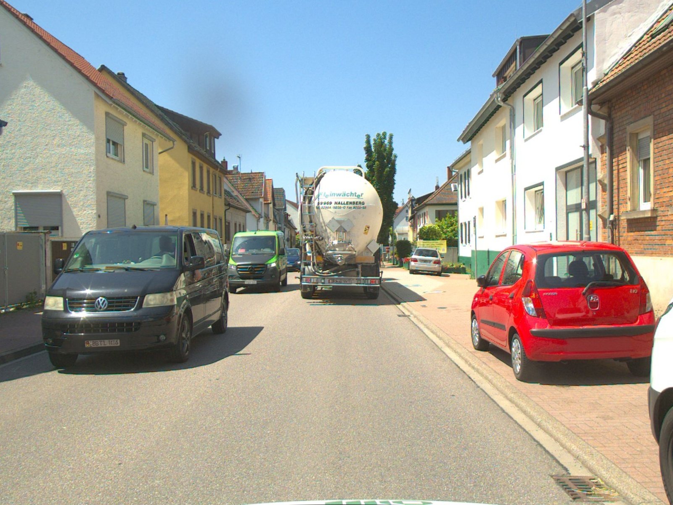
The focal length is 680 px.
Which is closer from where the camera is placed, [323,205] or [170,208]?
[323,205]

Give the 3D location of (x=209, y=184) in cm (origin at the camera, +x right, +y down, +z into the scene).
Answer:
(-820, -419, 4385)

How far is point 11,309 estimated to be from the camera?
17867 millimetres

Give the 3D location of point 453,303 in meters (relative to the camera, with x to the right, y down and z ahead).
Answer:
(3.23, 1.33, 18.71)

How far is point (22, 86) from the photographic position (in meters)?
23.4

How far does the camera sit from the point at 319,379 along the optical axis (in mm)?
8242

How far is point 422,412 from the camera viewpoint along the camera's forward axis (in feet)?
21.6

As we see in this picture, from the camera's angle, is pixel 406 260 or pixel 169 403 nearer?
pixel 169 403

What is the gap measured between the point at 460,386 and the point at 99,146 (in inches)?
762

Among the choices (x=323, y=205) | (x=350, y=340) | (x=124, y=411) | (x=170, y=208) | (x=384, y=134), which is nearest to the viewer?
(x=124, y=411)

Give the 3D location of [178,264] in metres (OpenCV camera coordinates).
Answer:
(-2.34, 0.17, 10.07)

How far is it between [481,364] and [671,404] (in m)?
5.07

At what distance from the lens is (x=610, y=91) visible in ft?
45.2

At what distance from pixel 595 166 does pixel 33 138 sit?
18.6 metres

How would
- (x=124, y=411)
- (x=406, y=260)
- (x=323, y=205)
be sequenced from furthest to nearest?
(x=406, y=260) → (x=323, y=205) → (x=124, y=411)

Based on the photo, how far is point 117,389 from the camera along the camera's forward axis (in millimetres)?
7913

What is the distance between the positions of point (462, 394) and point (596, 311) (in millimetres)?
1736

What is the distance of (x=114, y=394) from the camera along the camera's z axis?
7512 mm

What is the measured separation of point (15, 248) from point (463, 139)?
2159cm

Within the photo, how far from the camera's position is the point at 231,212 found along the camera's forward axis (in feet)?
171

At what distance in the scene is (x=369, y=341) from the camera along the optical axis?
11.7 meters

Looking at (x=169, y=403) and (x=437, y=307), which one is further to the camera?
(x=437, y=307)

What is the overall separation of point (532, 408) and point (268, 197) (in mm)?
73188
